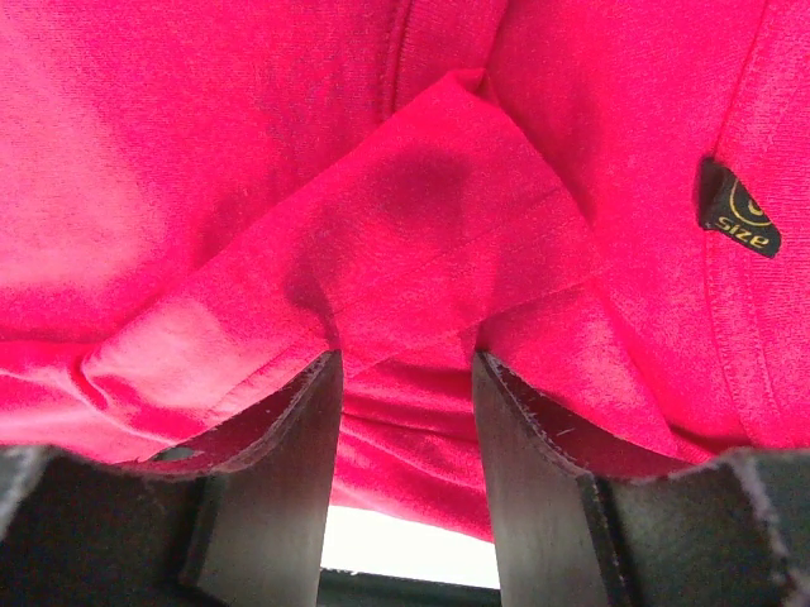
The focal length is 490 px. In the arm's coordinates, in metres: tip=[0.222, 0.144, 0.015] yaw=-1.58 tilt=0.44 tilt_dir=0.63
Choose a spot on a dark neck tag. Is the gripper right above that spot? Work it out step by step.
Dark neck tag: at (739, 209)
Where the gripper would land: (406, 351)
Error right in the picture ~ 0.072 m
Error up in the picture ~ 0.055 m
Picture right, in the arm's axes = (cos(yaw), sin(yaw)) = (cos(-1.58), sin(-1.58)) = (-0.009, -1.000)
Picture up, in the arm's axes = (-sin(yaw), cos(yaw)) = (1.000, -0.009)
Move = error right * picture right + error up * picture up = 0.072 * (-0.009, -1.000) + 0.055 * (1.000, -0.009) = (0.054, -0.072) m
Target = tip + move = (0.222, 0.144) + (0.054, -0.072) = (0.276, 0.072) m
Length of the move = sqrt(0.054**2 + (-0.072)**2) = 0.090 m
Lined up (within 0.02 m)? 0.090 >= 0.02, so no
